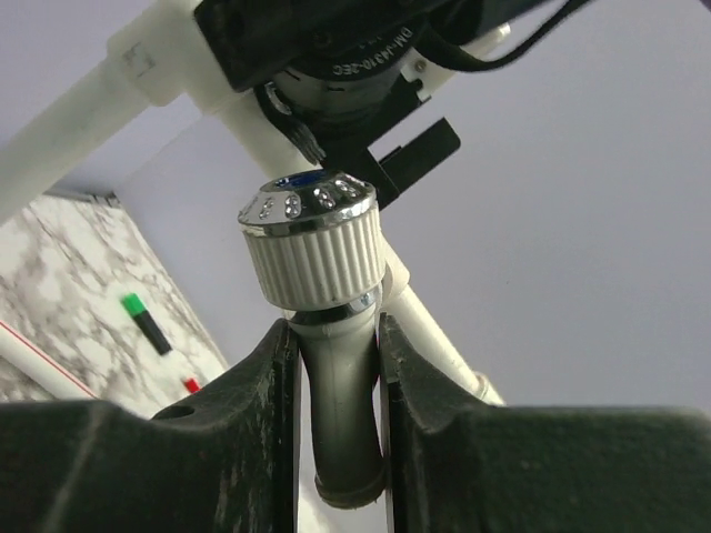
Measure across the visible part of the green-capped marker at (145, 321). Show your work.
Real size ≈ 10.5 cm
Edge pixels: (126, 295), (167, 352)
Size in pixels = sqrt((167 - 126)^2 + (352 - 295)^2) = 70 px
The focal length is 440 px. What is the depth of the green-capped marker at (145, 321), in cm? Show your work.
Depth = focal length * real size / size in pixels = 440 * 10.5 / 70 = 66.0 cm
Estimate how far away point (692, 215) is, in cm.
66.3
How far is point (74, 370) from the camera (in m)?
0.503
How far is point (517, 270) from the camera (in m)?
0.710
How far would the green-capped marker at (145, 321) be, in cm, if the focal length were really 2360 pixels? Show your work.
Depth = focal length * real size / size in pixels = 2360 * 10.5 / 70 = 354.0 cm
